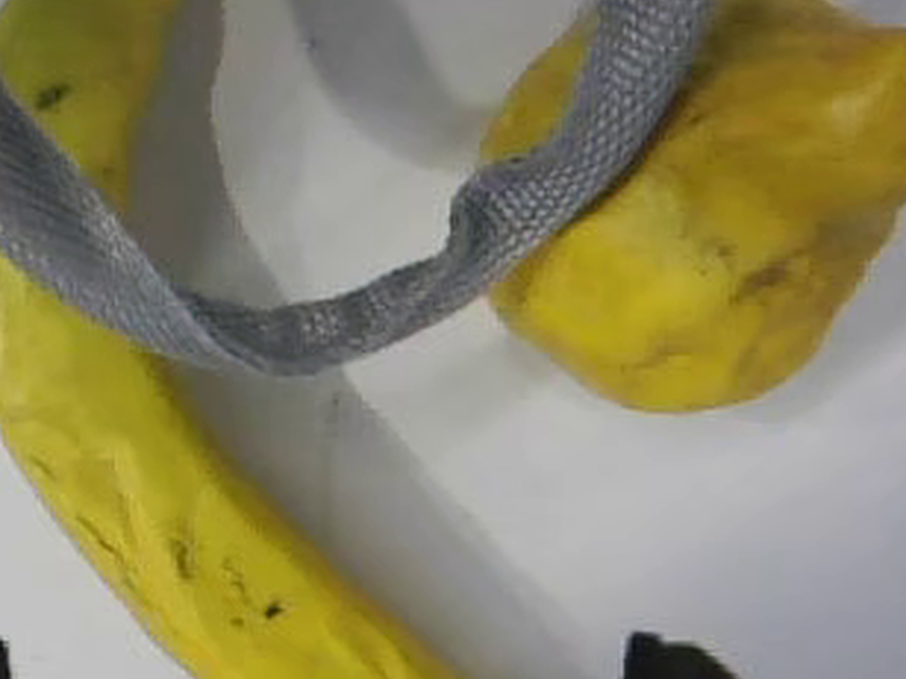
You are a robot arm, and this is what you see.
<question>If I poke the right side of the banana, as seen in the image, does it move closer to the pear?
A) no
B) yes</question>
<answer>A)</answer>
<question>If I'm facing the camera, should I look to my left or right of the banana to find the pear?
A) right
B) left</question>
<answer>B)</answer>
